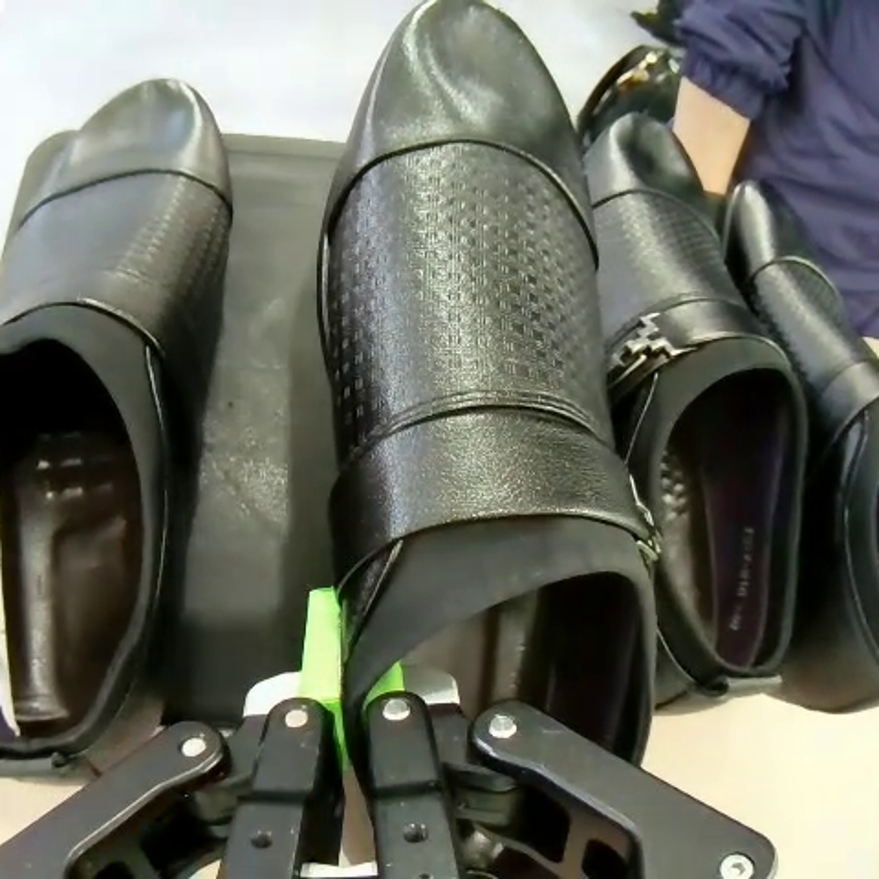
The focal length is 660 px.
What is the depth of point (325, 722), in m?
0.102
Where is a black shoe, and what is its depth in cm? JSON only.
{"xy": [489, 530], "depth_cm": 10.8}
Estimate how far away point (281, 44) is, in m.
1.864
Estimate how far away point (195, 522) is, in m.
0.242
